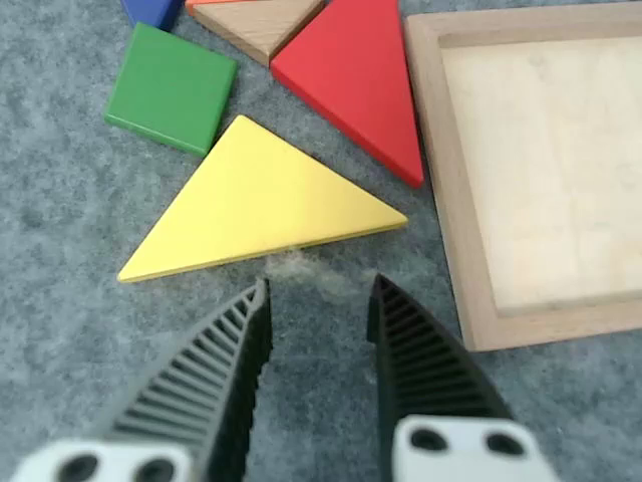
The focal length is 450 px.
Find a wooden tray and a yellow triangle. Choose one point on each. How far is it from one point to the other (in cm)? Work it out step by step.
Wooden tray: pixel (441, 181), depth ≈ 16.0 cm
Yellow triangle: pixel (256, 206), depth ≈ 14.8 cm
Gap in the image plane ≈ 6.5 cm
Depth gap = 16.0 − 14.8 = 1.2 cm
Distance = √(gap in the image plane² + depth gap²) = √(6.5² + 1.2²) = 6.6 cm
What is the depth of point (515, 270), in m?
0.159
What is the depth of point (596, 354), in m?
0.157
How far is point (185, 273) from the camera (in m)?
0.152
